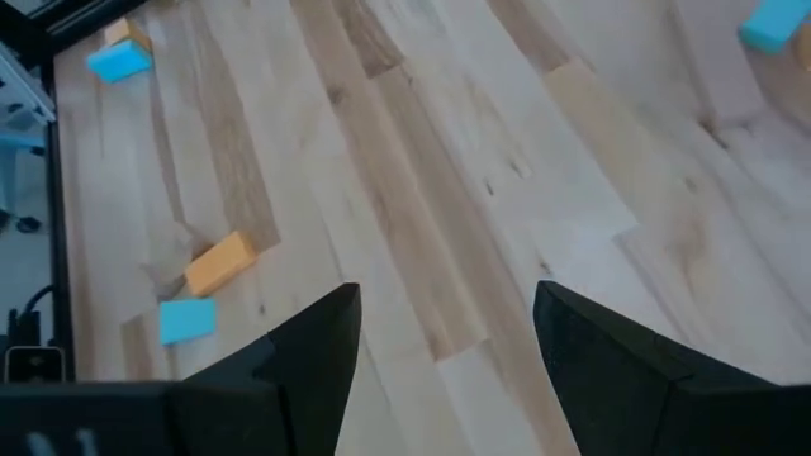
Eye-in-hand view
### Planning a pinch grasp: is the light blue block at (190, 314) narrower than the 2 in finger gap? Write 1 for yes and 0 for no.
1

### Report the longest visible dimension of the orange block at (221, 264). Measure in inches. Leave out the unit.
2.6

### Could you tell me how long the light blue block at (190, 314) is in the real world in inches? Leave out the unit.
1.8

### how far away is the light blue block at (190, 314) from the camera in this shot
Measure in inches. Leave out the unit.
13.8

